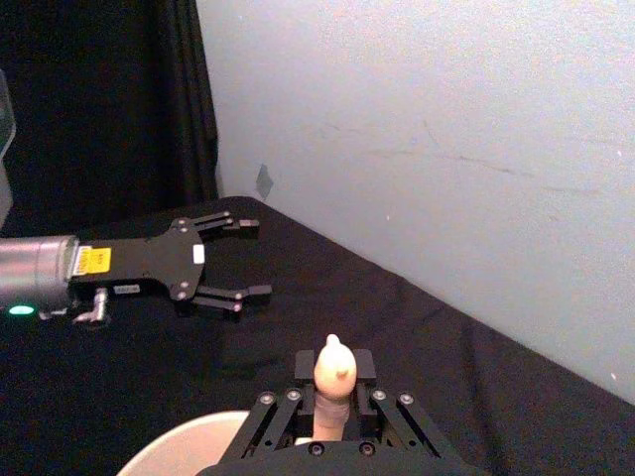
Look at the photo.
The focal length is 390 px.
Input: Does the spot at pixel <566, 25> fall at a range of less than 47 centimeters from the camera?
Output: Yes.
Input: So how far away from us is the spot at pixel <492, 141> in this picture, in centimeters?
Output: Its depth is about 38.5 centimeters.
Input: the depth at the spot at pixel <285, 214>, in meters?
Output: Roughly 0.748 meters from the viewpoint.
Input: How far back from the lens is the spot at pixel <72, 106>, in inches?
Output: The camera is 29.6 inches from the spot at pixel <72, 106>.
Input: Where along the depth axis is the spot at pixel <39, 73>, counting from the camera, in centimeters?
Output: Around 70.6 centimeters.
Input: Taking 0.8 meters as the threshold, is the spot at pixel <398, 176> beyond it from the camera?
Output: No.
